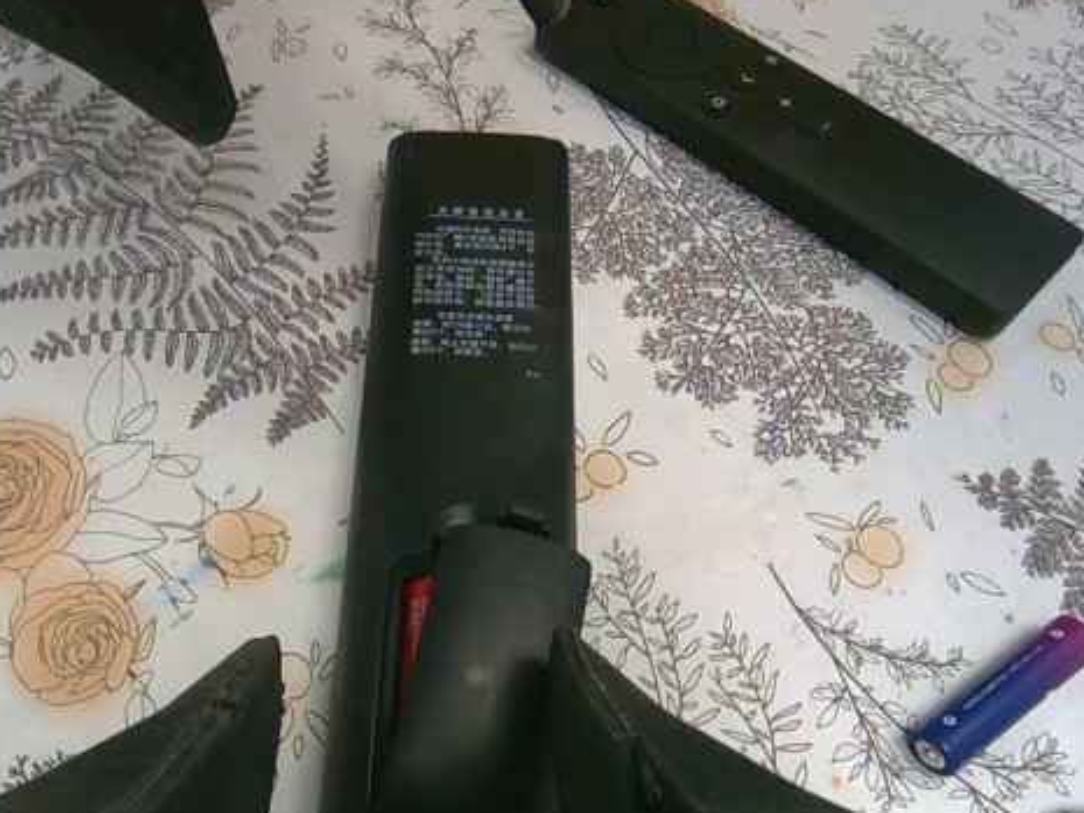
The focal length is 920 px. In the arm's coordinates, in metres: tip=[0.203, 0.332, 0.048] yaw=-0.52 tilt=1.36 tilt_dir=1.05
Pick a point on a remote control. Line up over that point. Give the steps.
Remote control: pixel (938, 227)
Spot straight below the gripper: (414, 664)
Gap right in the picture ≈ 0.124 m
Gap up in the picture ≈ 0.117 m
Picture right, in the arm's axes = (cos(yaw), sin(yaw)) = (cos(-0.52), sin(-0.52)) = (0.868, -0.497)
Picture up, in the arm's axes = (-sin(yaw), cos(yaw)) = (0.497, 0.868)
Move = gap right · picture right + gap up · picture up = 0.124 · (0.868, -0.497) + 0.117 · (0.497, 0.868) = (0.166, 0.040) m
New position = tip + move = (0.203, 0.332) + (0.166, 0.040) = (0.369, 0.372) m
Distance to move = √(0.166² + 0.040²) = 0.171 m
Lined up before moving (within 0.02 m)? 0.171 ≥ 0.02, so no
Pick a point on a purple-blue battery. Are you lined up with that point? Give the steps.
Purple-blue battery: pixel (1040, 665)
Spot straight below the gripper: (414, 664)
Gap right in the picture ≈ 0.120 m
Gap up in the picture ≈ 0.009 m
Picture right, in the arm's axes = (cos(yaw), sin(yaw)) = (cos(-0.52), sin(-0.52)) = (0.868, -0.497)
Picture up, in the arm's axes = (-sin(yaw), cos(yaw)) = (0.497, 0.868)
Move = gap right · picture right + gap up · picture up = 0.120 · (0.868, -0.497) + 0.009 · (0.497, 0.868) = (0.109, -0.052) m
New position = tip + move = (0.203, 0.332) + (0.109, -0.052) = (0.312, 0.280) m
Distance to move = √(0.109² + (-0.052)²) = 0.121 m
Lined up (within 0.02 m)? 0.121 ≥ 0.02, so no
